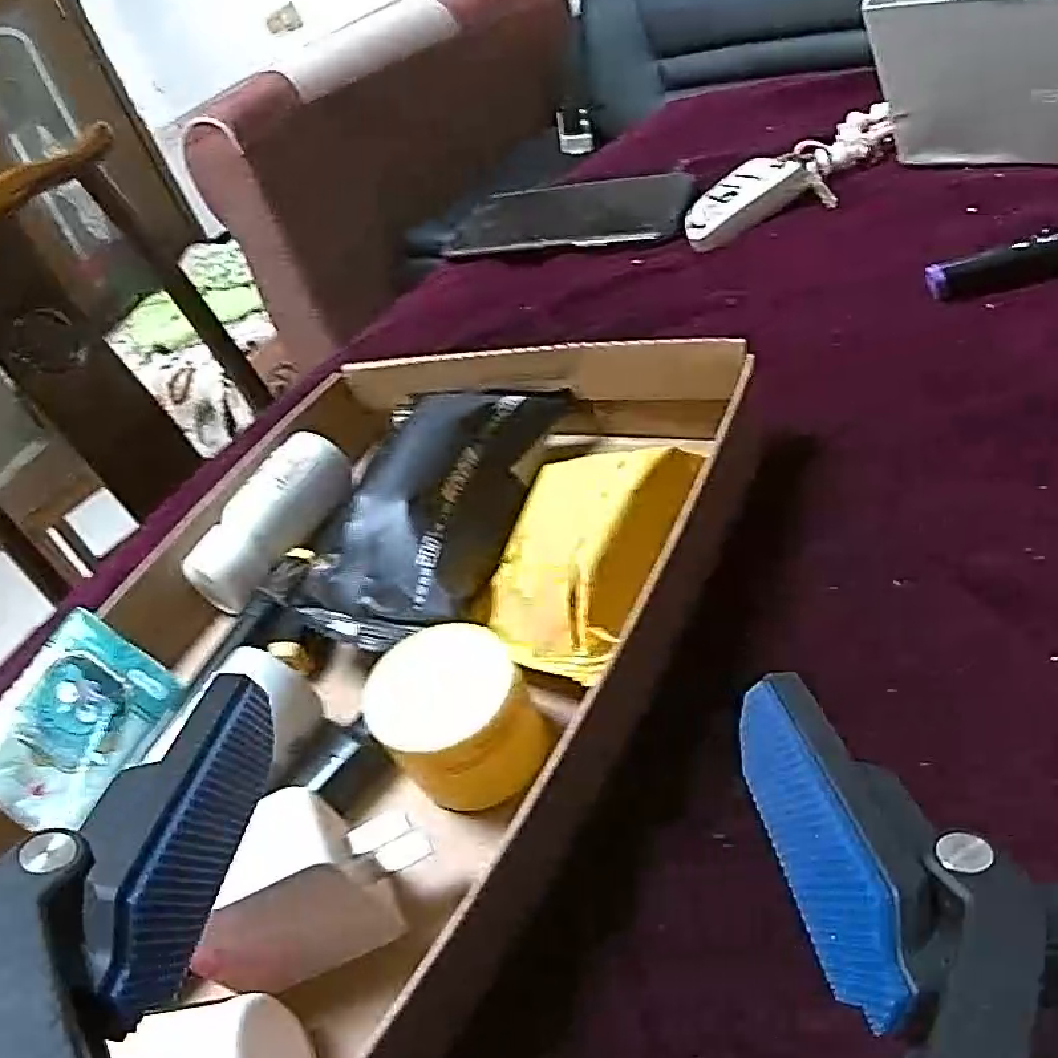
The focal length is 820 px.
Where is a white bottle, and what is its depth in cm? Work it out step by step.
Position in the image: (303, 479)
Edges: (198, 591), (335, 446)
Size in the image = √((335 − 198)² + (591 − 446)²) = 199 px
Actual size ≈ 8.0 cm
Distance from the camera = focal length × actual size / size in the image = 820 × 8.0 / 199 = 33.0 cm
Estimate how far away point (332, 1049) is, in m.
0.155
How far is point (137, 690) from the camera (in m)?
0.252
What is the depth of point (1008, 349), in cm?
25.5
